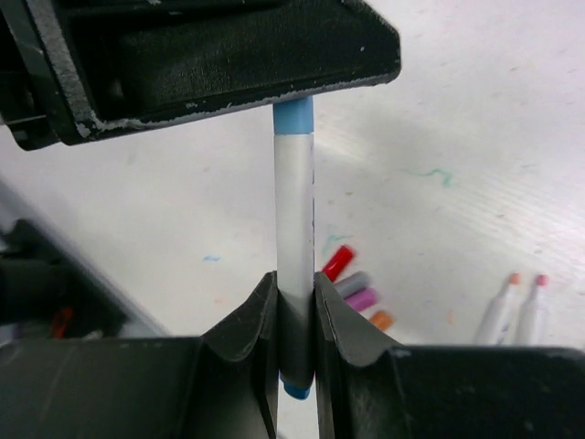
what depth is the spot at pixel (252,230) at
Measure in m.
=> 0.299
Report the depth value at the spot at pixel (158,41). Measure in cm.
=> 8.3
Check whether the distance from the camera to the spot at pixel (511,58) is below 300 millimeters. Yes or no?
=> Yes
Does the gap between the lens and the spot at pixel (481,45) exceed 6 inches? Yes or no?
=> Yes
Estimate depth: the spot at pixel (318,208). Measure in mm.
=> 277
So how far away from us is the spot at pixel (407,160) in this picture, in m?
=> 0.254
